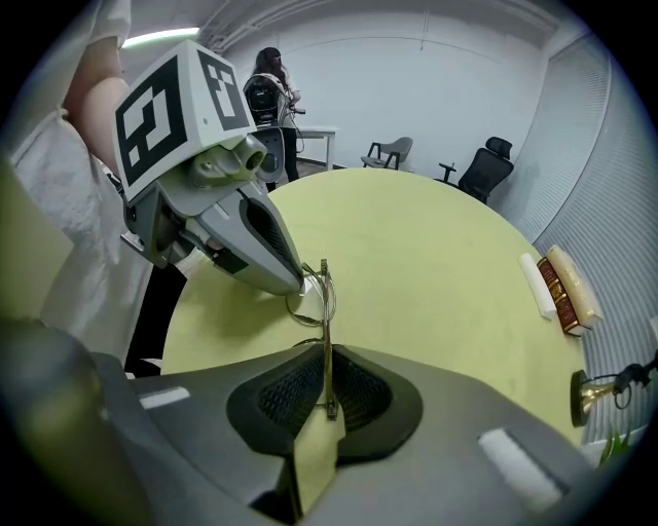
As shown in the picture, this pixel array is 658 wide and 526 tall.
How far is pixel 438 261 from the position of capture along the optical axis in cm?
21.4

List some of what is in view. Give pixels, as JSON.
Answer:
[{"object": "glasses", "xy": [320, 298]}]

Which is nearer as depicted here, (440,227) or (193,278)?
(193,278)

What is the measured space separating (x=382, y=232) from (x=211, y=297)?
0.265 metres

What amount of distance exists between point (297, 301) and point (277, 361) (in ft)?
0.290

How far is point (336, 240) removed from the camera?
0.229 m

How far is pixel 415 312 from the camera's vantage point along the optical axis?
0.159 meters

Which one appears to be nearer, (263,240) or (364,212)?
(263,240)

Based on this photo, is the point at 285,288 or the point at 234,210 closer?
the point at 234,210

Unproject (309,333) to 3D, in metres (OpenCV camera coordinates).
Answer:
(-0.018, 0.067, 0.142)

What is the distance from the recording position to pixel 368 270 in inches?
7.67

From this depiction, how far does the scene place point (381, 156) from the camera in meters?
1.834

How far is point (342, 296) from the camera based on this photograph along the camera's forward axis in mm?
169

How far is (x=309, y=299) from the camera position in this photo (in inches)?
6.47

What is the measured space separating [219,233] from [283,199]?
25.6cm

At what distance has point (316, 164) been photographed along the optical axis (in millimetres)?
2760

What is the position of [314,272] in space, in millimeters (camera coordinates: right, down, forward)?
(-17, 10, 188)

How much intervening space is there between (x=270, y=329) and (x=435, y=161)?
8.120ft
